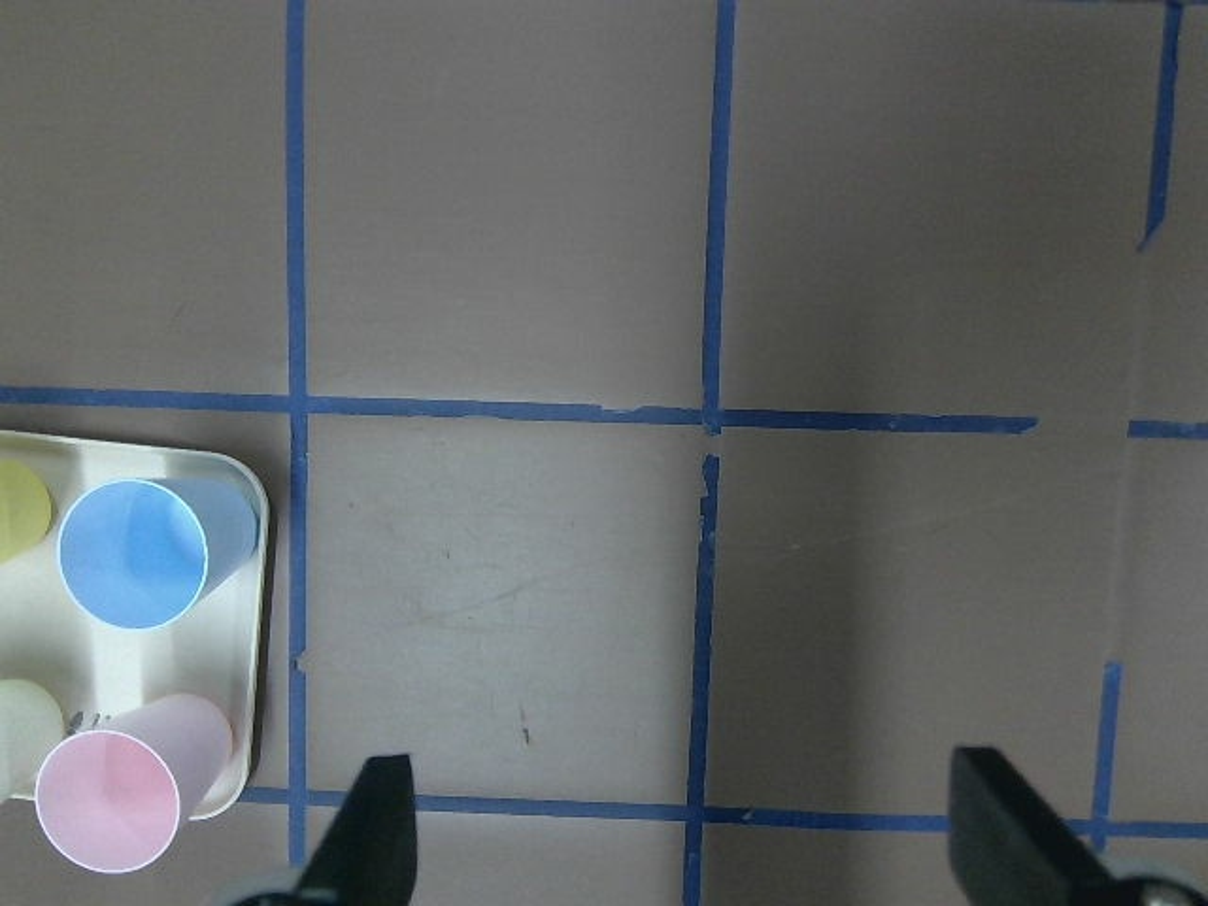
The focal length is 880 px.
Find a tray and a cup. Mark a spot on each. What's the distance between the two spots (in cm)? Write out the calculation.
Tray: pixel (102, 671), depth ≈ 52.4 cm
Cup: pixel (119, 784), depth ≈ 49.2 cm
Difference in the image plane ≈ 6.3 cm
Depth difference = 52.4 − 49.2 = 3.2 cm
Distance = √(difference in the image plane² + depth difference²) = √(6.3² + 3.2²) = 7.1 cm
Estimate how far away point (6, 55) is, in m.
0.494
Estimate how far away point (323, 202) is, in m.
0.498
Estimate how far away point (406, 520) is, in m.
0.514
